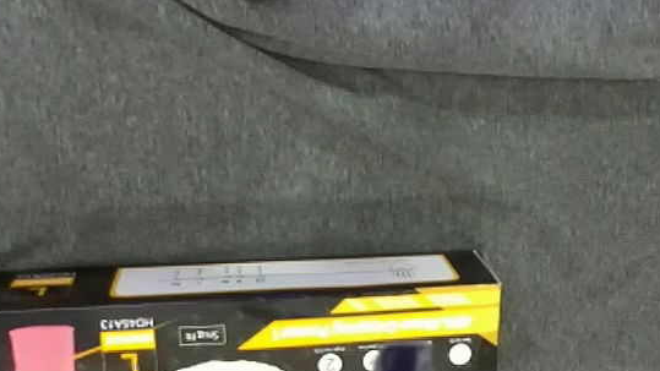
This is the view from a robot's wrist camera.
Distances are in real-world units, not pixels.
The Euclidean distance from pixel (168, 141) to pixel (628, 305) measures 271 mm.
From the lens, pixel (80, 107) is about 457 mm away.
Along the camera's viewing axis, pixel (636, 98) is 479 mm out.
